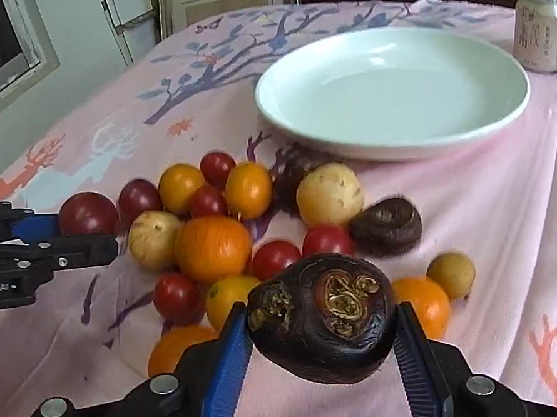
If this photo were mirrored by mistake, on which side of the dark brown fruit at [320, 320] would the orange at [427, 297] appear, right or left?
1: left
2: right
1
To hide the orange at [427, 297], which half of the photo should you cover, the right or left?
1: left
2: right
2
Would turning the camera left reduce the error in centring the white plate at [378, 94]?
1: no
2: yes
1
